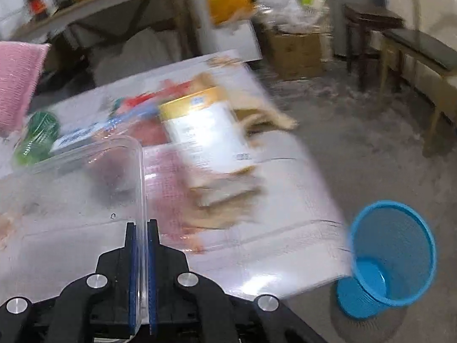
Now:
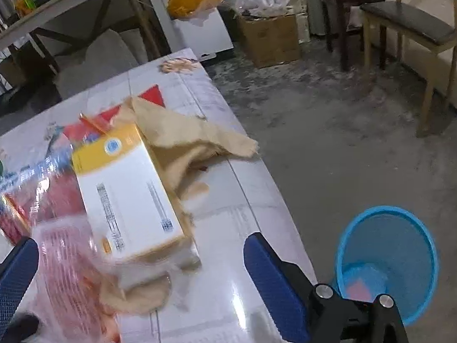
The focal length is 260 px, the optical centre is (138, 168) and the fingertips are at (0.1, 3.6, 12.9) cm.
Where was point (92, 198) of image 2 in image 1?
[181, 136]
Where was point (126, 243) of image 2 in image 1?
[211, 166]
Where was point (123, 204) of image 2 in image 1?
[208, 140]
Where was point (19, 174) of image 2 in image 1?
[90, 127]
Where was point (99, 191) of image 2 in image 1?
[188, 131]
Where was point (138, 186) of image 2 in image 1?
[219, 129]
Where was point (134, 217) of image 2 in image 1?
[217, 149]
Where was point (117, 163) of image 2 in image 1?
[201, 112]
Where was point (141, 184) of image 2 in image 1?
[222, 127]
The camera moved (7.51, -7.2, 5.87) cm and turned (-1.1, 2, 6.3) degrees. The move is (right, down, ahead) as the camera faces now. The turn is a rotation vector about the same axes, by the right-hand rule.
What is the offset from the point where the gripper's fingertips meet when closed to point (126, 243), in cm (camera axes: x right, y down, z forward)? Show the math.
Match in image 1: (211, 166)
Lens distortion: small
Without the rotation = (211, 166) rotated by (1.1, -2, -6.3) degrees = (200, 154)
Disparity in y = 154 - 243 = -89 px
Pixels from centre = 154 - 168 = -14 px
Depth = (focal length * move down - pixels from centre * move ahead) / disparity = (260 * (-7.2) - (-14) * 5.87) / (-89) = (-1872 - (-82.18)) / (-89) = -1789.82 / (-89) = 20.1 cm
Right of the camera = (x - centre x) * depth / focal length = (126 - 138) * 20.1 / 260 = -0.9 cm
Down from the camera = (y - centre y) * depth / focal length = (243 - 168) * 20.1 / 260 = 5.8 cm
Offset = (right, down, depth) - fingertips = (-0.9, 5.8, 20.1) - (0.1, 3.6, 12.9) = (-1.0, 2.2, 7.2) cm
Between the fingers? no
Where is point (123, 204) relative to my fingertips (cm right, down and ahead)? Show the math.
Match in image 1: (208, 140)
Lens distortion: small
Without the rotation = (208, 140) rotated by (1.1, -2, -6.3) degrees = (195, 128)
Disparity in y = 128 - 204 = -76 px
Pixels from centre = 128 - 168 = -40 px
Depth = (focal length * move down - pixels from centre * move ahead) / disparity = (260 * (-7.2) - (-40) * 5.87) / (-76) = (-1872 - (-234.8)) / (-76) = -1637.2 / (-76) = 21.5 cm
Right of the camera = (x - centre x) * depth / focal length = (123 - 138) * 21.5 / 260 = -1.2 cm
Down from the camera = (y - centre y) * depth / focal length = (204 - 168) * 21.5 / 260 = 3.0 cm
Offset = (right, down, depth) - fingertips = (-1.2, 3.0, 21.5) - (0.1, 3.6, 12.9) = (-1.3, -0.6, 8.6) cm
Between the fingers? no
